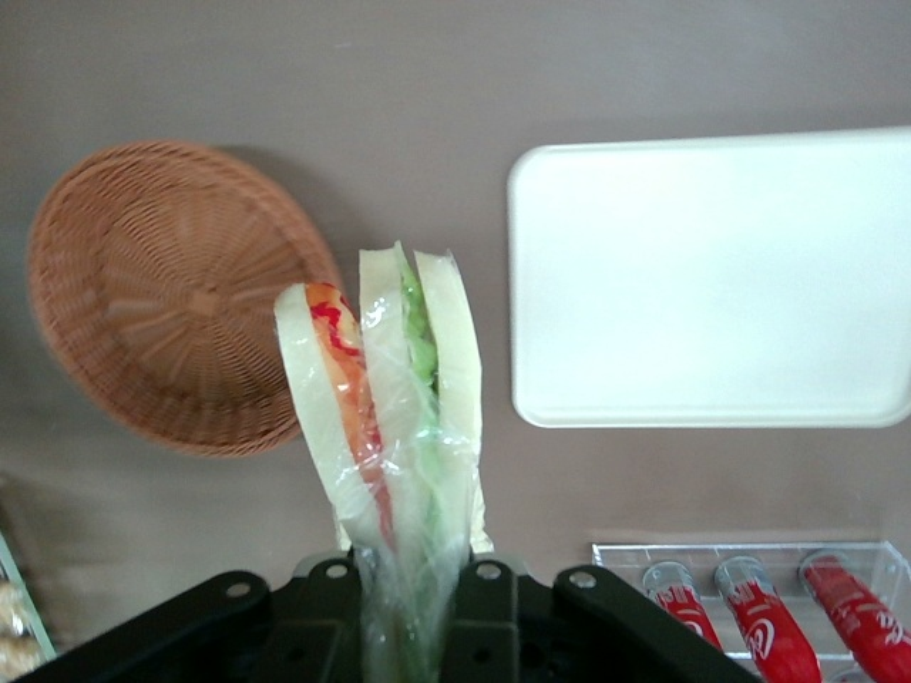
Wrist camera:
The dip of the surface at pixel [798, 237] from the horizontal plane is 1°.
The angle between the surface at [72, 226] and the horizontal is 59°.
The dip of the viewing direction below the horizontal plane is 68°.
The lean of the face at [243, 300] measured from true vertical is 89°.
